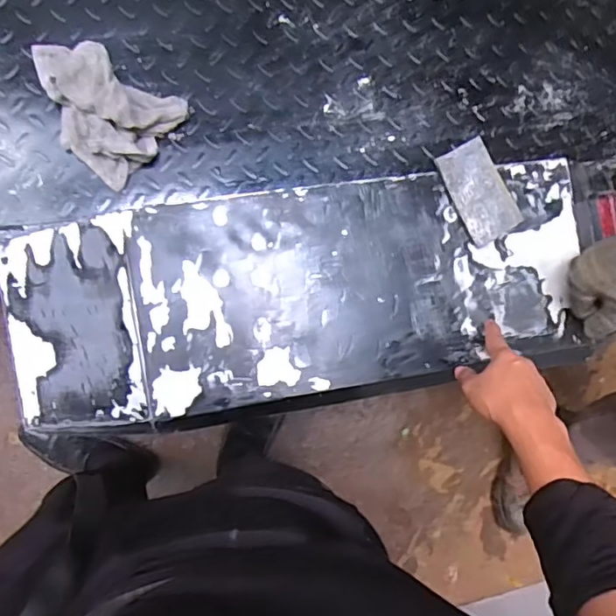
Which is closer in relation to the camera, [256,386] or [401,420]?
[256,386]

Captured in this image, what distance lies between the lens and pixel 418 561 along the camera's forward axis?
133.8cm

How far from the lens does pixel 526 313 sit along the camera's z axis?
68.7 centimetres

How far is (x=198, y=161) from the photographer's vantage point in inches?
29.04

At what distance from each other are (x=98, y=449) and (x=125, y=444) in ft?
0.209

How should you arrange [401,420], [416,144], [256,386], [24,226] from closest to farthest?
1. [256,386]
2. [24,226]
3. [416,144]
4. [401,420]

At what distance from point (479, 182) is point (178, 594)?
549 millimetres

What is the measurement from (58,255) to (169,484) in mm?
774

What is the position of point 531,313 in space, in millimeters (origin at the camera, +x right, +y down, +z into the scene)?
(270, 7, 688)

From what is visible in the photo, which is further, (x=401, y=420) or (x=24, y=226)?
(x=401, y=420)

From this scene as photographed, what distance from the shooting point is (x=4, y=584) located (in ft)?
1.433

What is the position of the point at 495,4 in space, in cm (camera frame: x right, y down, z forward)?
(26.4, -42.7, 80.4)

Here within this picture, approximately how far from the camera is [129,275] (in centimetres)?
61.6

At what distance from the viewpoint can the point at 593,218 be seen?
751 mm

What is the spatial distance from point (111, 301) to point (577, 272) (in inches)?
20.43

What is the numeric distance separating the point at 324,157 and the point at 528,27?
0.358m

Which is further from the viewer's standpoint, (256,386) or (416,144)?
(416,144)

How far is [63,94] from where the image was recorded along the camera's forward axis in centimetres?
68.0

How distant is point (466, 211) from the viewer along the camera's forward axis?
0.671m

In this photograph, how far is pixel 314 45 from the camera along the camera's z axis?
2.515ft

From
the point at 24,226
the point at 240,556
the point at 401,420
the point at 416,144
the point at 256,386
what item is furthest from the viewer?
the point at 401,420

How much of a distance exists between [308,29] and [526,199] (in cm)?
36.6

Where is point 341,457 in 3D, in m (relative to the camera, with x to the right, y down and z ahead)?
(0.077, 0.342, 1.308)
